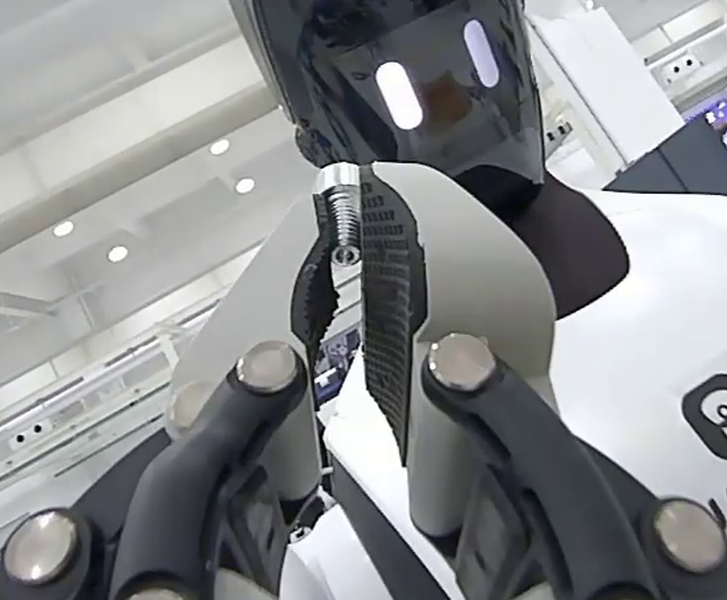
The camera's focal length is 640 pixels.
> How far is the spot at (153, 349) from the threaded bolt at (337, 205) (cm)?
678 cm
> How far is the spot at (563, 474) from the spot at (141, 158) (cm)?
517 cm
> How far is the spot at (112, 373) from the spot at (167, 47) (cm)?
333 cm
> How far is the spot at (468, 262) from the spot at (715, 27) (cm)?
705 cm
> Is the spot at (153, 349) nearer the camera than the threaded bolt at (337, 205) is?
no
